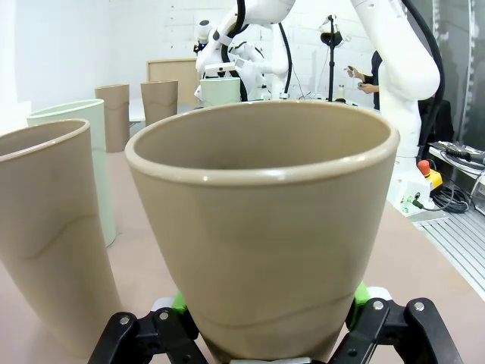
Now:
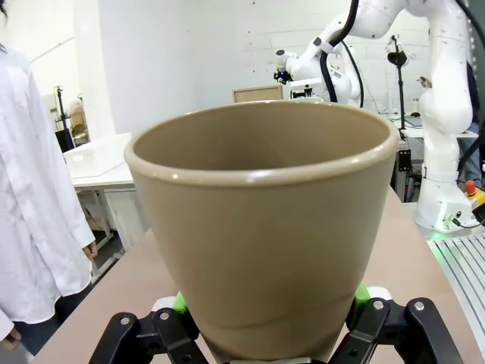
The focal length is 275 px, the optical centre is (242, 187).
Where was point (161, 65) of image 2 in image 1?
[75, 33]
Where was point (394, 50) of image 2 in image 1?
[329, 30]
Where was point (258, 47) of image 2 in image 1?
[179, 22]
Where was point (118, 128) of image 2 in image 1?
[21, 98]
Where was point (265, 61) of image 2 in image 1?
[185, 37]
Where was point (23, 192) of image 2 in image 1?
out of view
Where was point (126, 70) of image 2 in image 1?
[37, 34]
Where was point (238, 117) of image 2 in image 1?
moved
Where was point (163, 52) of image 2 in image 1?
[79, 19]
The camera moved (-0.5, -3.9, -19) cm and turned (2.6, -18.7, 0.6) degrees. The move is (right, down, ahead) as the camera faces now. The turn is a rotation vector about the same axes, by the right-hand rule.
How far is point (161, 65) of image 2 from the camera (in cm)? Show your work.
Same point in image 1: (75, 33)
Lens distortion: too large to triangulate
Depth ≈ 235.4 cm
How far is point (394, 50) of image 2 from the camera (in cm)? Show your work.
Same point in image 1: (329, 30)
Lens distortion: too large to triangulate
Depth ≈ 158.7 cm
